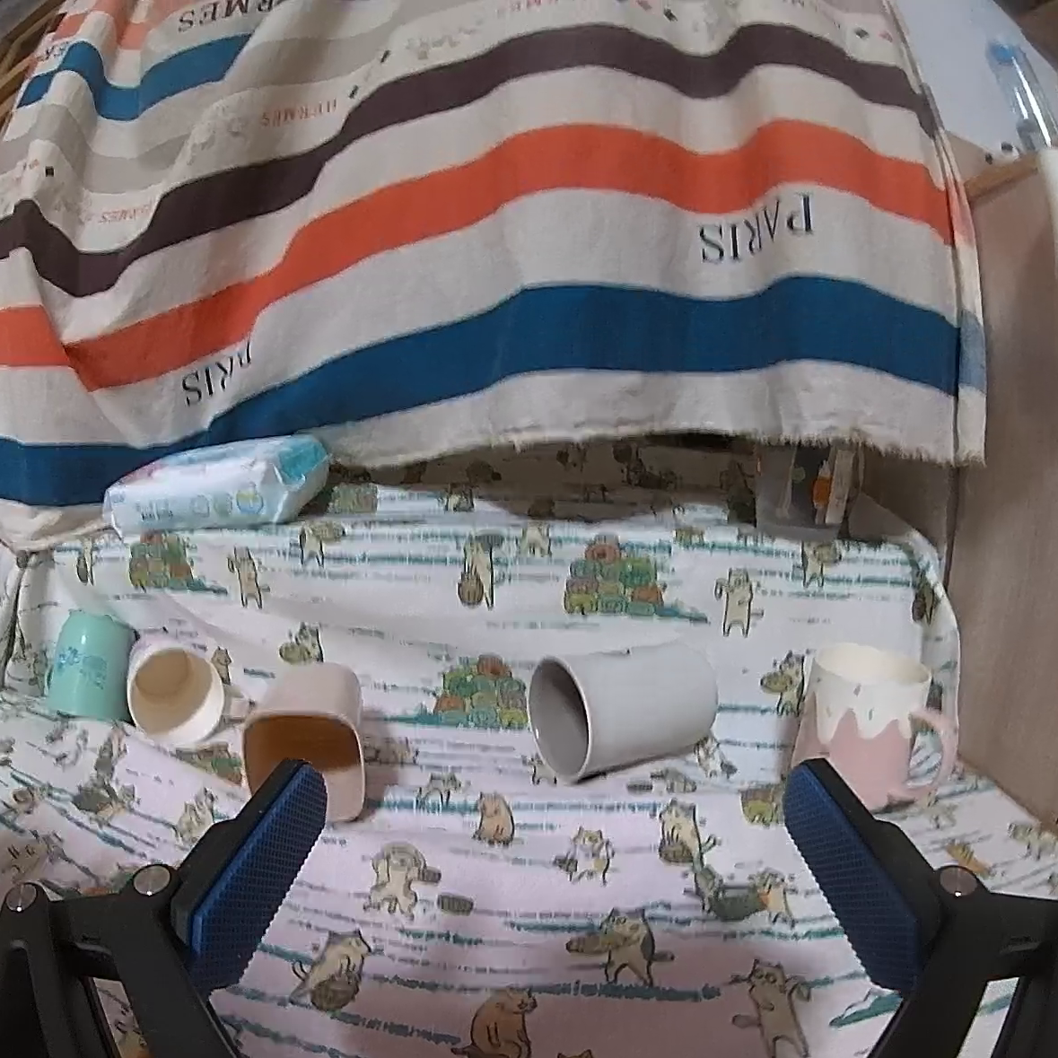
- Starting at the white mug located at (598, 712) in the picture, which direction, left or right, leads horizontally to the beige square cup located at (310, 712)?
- Left
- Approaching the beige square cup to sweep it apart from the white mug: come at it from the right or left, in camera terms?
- Right
